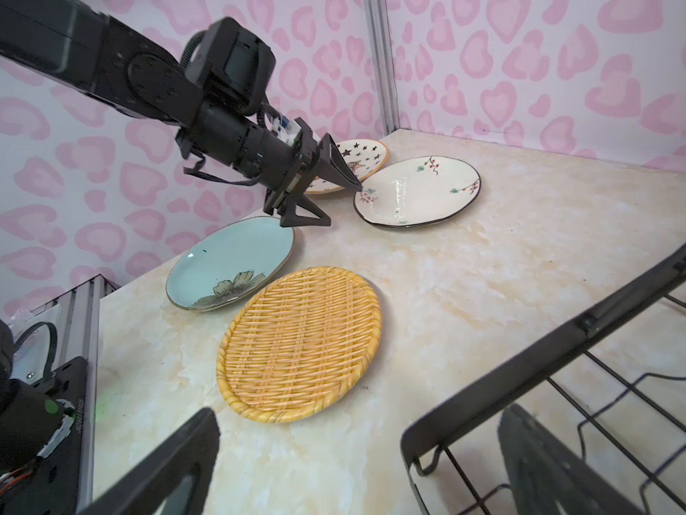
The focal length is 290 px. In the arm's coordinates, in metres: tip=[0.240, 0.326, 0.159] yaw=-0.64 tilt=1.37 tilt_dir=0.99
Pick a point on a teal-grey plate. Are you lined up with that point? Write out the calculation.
Teal-grey plate: at (233, 262)
Spot straight below the gripper: below the image
Gap right in the image ≈ -0.228 m
Gap up in the image ≈ 0.311 m
Image right, in the arm's axes = (cos(yaw), sin(yaw)) = (cos(-0.64), sin(-0.64)) = (0.802, -0.597)
Image up, in the arm's axes = (-sin(yaw), cos(yaw)) = (0.597, 0.802)
Move = gap right × image right + gap up × image up = -0.228 × (0.802, -0.597) + 0.311 × (0.597, 0.802) = (0.003, 0.386) m
New position = tip + move = (0.240, 0.326) + (0.003, 0.386) = (0.243, 0.712) m
Length of the move = √(0.003² + 0.386²) = 0.386 m
Lined up (within 0.02 m)? 0.386 ≥ 0.02, so no
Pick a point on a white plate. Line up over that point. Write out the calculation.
White plate: at (419, 190)
Spot straight below the gripper: below the image
Gap right in the image ≈ 0.080 m
Gap up in the image ≈ 0.409 m
Image right, in the arm's axes = (cos(yaw), sin(yaw)) = (cos(-0.64), sin(-0.64)) = (0.802, -0.597)
Image up, in the arm's axes = (-sin(yaw), cos(yaw)) = (0.597, 0.802)
Move = gap right × image right + gap up × image up = 0.080 × (0.802, -0.597) + 0.409 × (0.597, 0.802) = (0.308, 0.280) m
New position = tip + move = (0.240, 0.326) + (0.308, 0.280) = (0.548, 0.606) m
Length of the move = √(0.308² + 0.280²) = 0.416 m
Lined up before the move (within 0.02 m)? 0.416 ≥ 0.02, so no
